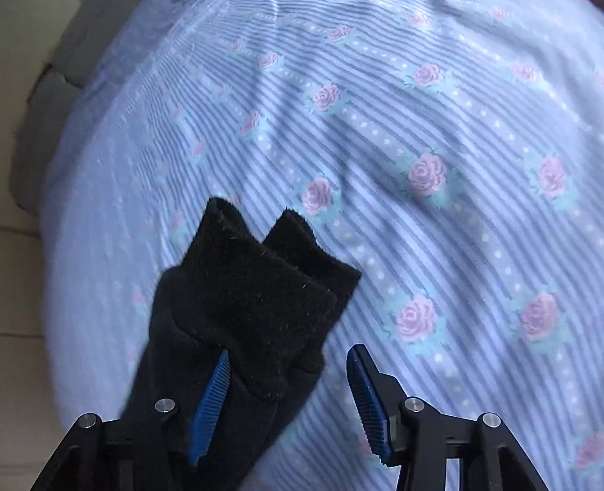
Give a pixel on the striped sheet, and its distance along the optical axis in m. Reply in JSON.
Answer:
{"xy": [464, 147], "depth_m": 0.116}

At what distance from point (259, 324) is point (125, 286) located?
22.4 cm

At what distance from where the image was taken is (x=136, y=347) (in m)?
0.230

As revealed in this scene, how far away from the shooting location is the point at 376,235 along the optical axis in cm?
13.2

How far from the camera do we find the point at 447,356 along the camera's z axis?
0.333 feet

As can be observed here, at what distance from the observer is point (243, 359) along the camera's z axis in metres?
0.128

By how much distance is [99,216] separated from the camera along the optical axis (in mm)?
370

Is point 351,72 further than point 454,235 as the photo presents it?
Yes

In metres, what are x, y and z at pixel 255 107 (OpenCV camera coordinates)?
(-0.036, -0.114, 0.205)

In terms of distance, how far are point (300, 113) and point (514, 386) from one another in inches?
7.84

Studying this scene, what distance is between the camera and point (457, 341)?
0.101 m

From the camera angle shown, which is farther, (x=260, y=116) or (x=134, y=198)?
(x=134, y=198)

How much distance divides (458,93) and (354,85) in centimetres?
6.7

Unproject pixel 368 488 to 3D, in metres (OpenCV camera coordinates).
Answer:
(0.037, 0.123, 0.099)

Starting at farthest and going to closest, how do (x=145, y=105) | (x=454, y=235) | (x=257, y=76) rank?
(x=145, y=105) > (x=257, y=76) > (x=454, y=235)

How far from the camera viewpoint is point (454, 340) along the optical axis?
0.102 m

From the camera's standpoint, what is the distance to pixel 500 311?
0.094 m

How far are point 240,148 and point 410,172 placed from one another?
12.9 centimetres
